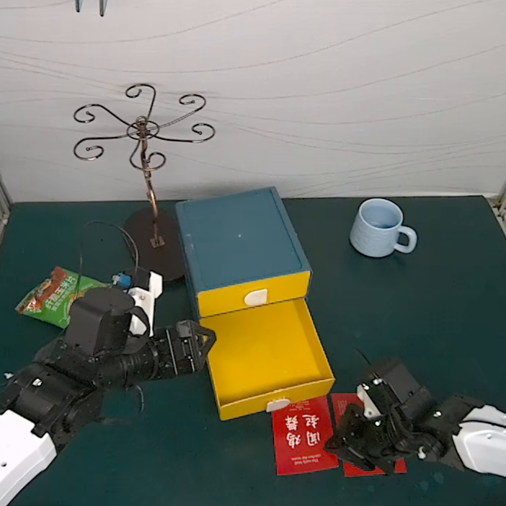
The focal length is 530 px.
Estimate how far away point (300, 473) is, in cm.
84.4
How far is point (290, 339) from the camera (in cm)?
91.7
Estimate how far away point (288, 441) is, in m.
0.876
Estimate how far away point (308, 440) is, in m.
0.875
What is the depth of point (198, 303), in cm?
82.5
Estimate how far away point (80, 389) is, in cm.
53.2
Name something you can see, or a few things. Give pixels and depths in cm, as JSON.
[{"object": "teal drawer cabinet", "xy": [245, 238], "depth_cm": 87.9}, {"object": "bronze mug tree stand", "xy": [146, 232], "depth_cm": 108.1}]
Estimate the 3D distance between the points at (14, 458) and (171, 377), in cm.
21.6
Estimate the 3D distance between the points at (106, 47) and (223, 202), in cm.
36.7
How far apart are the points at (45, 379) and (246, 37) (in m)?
0.690
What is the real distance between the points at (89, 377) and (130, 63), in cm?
65.8
